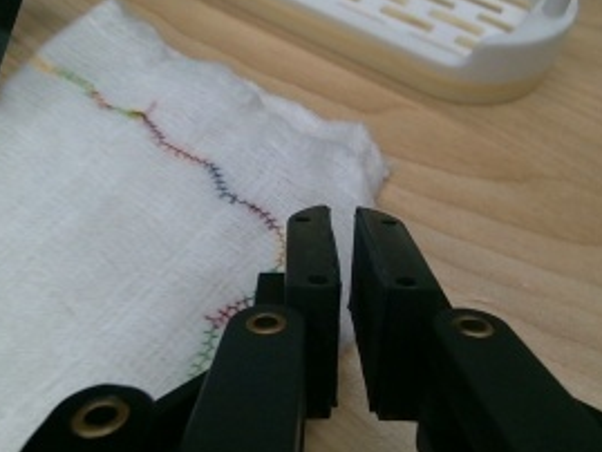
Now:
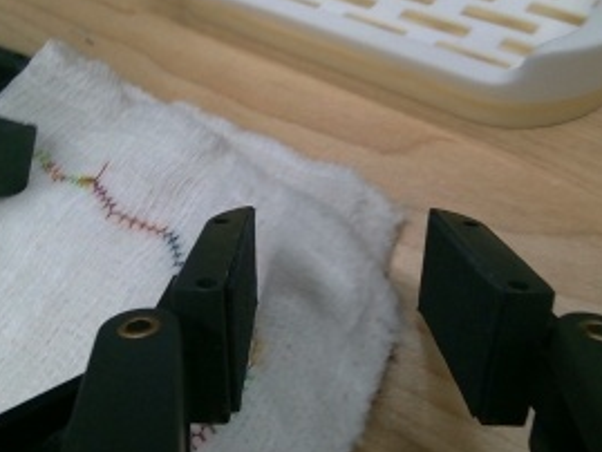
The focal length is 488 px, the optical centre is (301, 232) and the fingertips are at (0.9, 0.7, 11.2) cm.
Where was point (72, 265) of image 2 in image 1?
[125, 177]
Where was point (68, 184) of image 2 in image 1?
[117, 113]
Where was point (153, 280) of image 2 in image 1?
[198, 197]
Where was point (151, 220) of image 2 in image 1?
[194, 152]
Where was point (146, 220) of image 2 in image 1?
[190, 151]
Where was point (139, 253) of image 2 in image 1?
[184, 175]
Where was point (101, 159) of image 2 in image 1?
[149, 98]
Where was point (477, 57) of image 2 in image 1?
[439, 46]
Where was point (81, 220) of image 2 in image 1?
[133, 144]
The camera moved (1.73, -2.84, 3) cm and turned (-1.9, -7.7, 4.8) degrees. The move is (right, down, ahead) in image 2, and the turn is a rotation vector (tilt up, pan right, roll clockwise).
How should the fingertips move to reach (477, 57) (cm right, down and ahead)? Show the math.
Match in image 1: (439, 46)
Lens distortion: small
With the camera's turn undone = (439, 46) rotated by (1.9, 7.7, -4.8) degrees = (497, 3)
Shift in y = 3 - 57 = -54 px
Pixels from centre = 3 - 232 = -229 px
Depth = (focal length * move down - pixels from centre * move ahead) / shift = (488 * (-2.84) - (-229) * 3) / (-54) = (-1385.92 - (-687)) / (-54) = -698.92 / (-54) = 12.9 cm
Right of the camera = (x - centre x) * depth / focal length = (477 - 301) * 12.9 / 488 = 4.7 cm
Down from the camera = (y - centre y) * depth / focal length = (57 - 232) * 12.9 / 488 = -4.6 cm
From the fingertips = (right, down, depth) - fingertips = (4.7, -4.6, 12.9) - (0.9, 0.7, 11.2) = (3.8, -5.3, 1.7) cm
Between the fingers? no
